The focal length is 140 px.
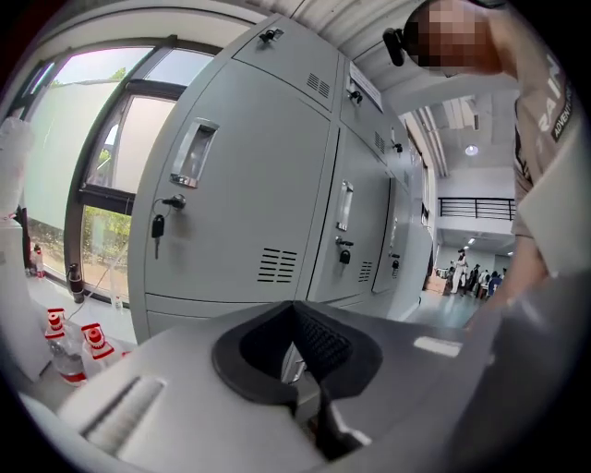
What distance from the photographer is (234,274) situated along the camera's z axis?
204mm

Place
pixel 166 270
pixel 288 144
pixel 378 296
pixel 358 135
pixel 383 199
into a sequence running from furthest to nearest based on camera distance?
1. pixel 378 296
2. pixel 383 199
3. pixel 358 135
4. pixel 288 144
5. pixel 166 270

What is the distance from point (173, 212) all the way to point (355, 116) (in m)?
0.508

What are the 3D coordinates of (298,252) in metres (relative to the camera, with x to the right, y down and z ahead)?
(0.010, 0.033, 0.261)

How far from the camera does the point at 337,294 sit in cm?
32.5

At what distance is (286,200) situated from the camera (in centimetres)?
23.8

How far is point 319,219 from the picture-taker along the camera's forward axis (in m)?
0.279

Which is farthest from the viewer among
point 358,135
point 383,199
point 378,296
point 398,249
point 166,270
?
point 398,249

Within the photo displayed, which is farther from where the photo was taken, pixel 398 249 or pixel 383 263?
pixel 398 249

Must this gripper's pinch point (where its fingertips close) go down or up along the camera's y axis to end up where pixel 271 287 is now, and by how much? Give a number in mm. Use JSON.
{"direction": "down", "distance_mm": 41}

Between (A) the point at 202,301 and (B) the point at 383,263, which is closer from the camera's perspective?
(A) the point at 202,301

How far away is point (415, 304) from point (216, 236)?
1.192m

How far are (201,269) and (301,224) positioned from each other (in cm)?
18.3

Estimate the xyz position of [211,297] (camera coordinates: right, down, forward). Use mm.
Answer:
(-127, 96, 188)

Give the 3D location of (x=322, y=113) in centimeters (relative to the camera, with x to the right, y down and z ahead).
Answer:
(6.9, -28.5, 26.0)

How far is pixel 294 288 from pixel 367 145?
17.63 inches

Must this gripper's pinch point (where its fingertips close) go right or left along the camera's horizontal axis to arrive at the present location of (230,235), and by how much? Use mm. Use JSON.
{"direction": "left", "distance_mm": 101}

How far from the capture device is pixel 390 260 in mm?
462

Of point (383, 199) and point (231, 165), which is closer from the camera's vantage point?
point (231, 165)

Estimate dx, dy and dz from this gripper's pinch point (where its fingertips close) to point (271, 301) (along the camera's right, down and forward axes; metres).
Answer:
(-0.047, 0.069, 0.131)

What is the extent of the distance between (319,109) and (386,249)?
473 millimetres

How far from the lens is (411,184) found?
23.52 inches

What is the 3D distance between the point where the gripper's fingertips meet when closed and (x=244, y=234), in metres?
0.139

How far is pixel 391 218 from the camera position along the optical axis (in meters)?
0.437

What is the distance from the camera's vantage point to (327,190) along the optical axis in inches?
11.11

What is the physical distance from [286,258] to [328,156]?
233 mm

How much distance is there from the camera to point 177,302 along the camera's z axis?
0.162 metres
